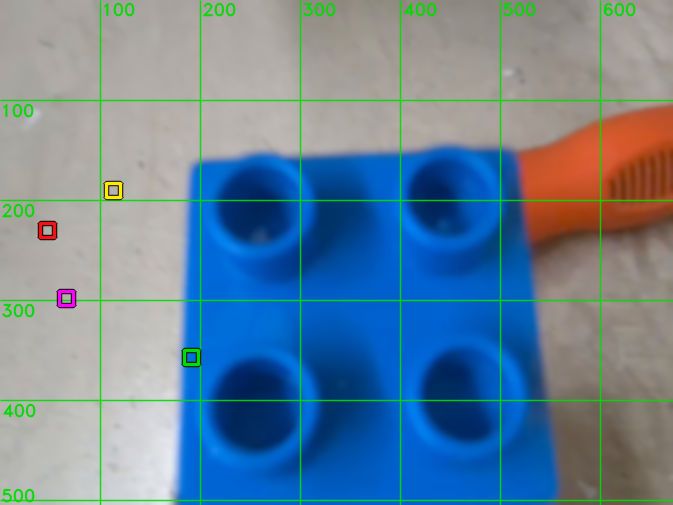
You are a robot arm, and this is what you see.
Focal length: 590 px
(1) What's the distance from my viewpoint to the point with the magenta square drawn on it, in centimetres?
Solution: 19.2
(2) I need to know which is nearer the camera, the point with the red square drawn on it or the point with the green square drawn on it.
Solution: point with the green square drawn on it
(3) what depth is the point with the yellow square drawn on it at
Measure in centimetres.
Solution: 20.4
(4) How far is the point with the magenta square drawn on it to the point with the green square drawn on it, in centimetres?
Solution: 15.1
